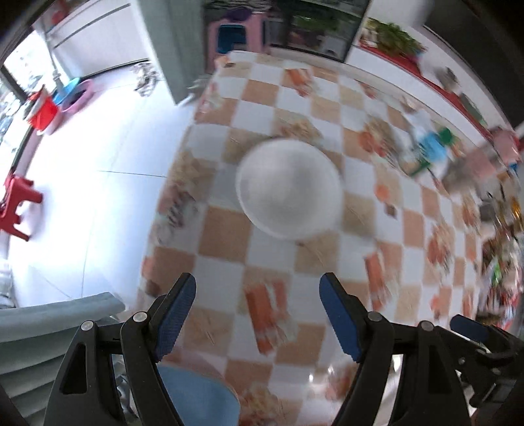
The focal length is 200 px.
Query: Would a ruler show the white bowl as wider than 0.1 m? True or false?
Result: true
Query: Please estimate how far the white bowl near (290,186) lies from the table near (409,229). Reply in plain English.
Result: That's roughly 0.219 m.
